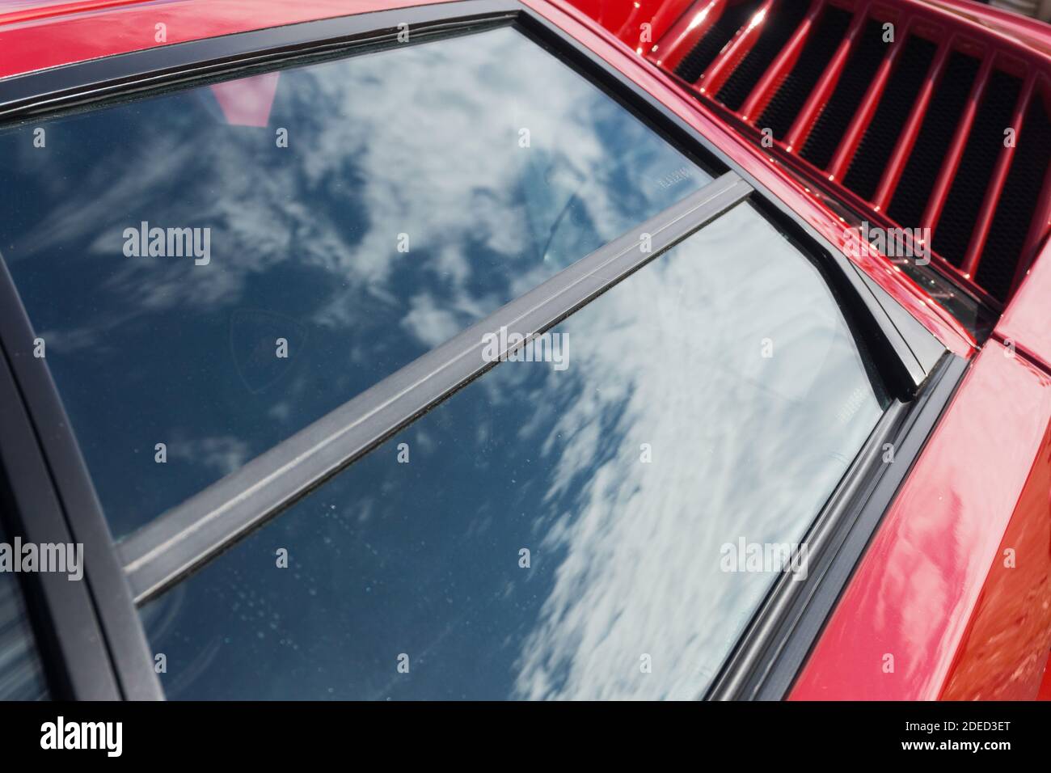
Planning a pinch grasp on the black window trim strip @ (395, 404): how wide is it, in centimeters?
3.5 centimeters, roughly.
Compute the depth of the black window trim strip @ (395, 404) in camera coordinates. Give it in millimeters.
Maybe 956 millimeters.
